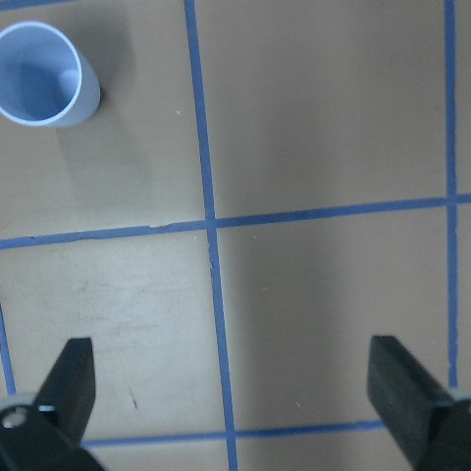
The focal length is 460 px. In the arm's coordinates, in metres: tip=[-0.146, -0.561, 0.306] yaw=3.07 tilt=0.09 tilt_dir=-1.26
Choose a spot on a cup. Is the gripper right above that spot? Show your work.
Cup: at (39, 82)
Spot straight below the gripper: (226, 234)
Error right in the picture ≈ -0.175 m
Error up in the picture ≈ 0.151 m
Picture right, in the arm's axes = (cos(yaw), sin(yaw)) = (cos(3.07), sin(3.07)) = (-0.997, 0.072)
Picture up, in the arm's axes = (-sin(yaw), cos(yaw)) = (-0.072, -0.997)
Move = error right × picture right + error up × picture up = -0.175 × (-0.997, 0.072) + 0.151 × (-0.072, -0.997) = (0.164, -0.163) m
New position = tip + move = (-0.146, -0.561) + (0.164, -0.163) = (0.018, -0.724) m
Length of the move = √(0.164² + (-0.163)²) = 0.231 m
Lined up (within 0.02 m)? 0.231 ≥ 0.02, so no
